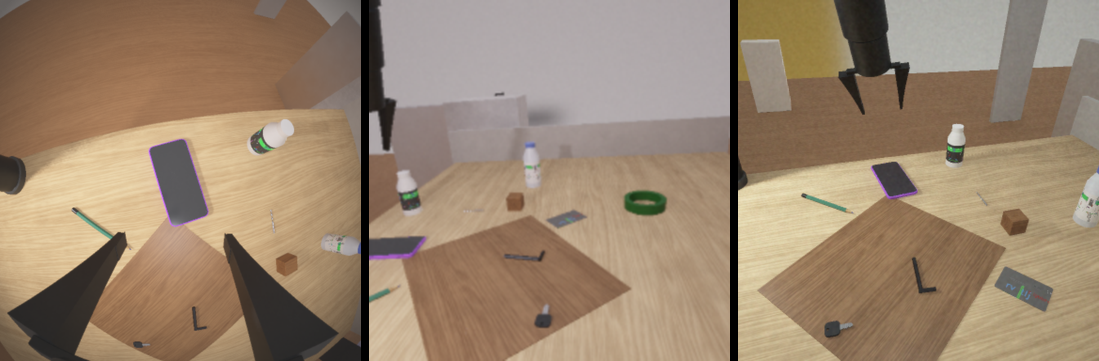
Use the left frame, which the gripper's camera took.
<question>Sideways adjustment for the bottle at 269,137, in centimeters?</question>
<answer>Right: 15.5 centimeters</answer>
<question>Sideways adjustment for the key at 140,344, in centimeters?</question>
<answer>Left: 9.8 centimeters</answer>
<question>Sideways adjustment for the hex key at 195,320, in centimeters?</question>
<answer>Right: 2.8 centimeters</answer>
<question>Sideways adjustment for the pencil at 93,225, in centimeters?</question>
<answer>Left: 16.7 centimeters</answer>
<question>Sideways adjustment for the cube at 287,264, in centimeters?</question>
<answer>Right: 22.4 centimeters</answer>
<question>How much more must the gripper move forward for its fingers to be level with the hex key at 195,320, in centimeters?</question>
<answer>About 11.3 centimeters</answer>
